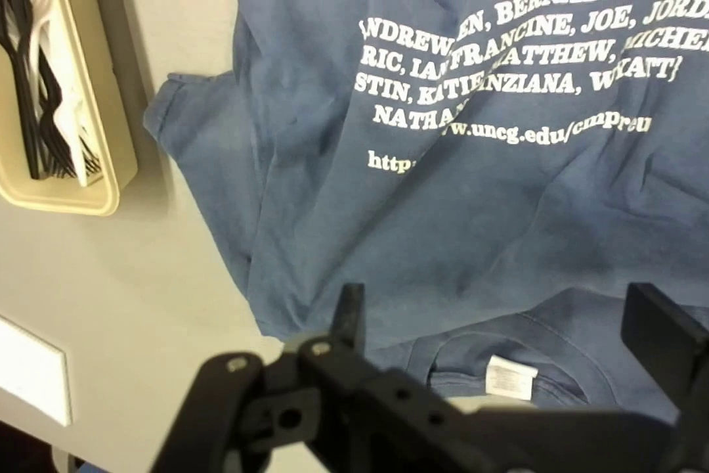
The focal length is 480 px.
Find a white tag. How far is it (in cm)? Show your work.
Pixel: (509, 378)
Edges: (486, 373), (532, 385)
Size in pixels = sqrt((532 - 486)^2 + (385 - 373)^2) = 48 px
Physical size: about 3.5 cm
Distance = focal length * physical size / size in pixels = 480 * 3.5 / 48 = 35.0 cm
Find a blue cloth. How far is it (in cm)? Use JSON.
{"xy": [483, 227], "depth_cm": 32.6}
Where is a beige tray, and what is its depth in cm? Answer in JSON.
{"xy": [51, 194], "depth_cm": 43.4}
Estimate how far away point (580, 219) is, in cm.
30.0
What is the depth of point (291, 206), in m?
0.382
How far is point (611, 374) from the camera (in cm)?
33.4
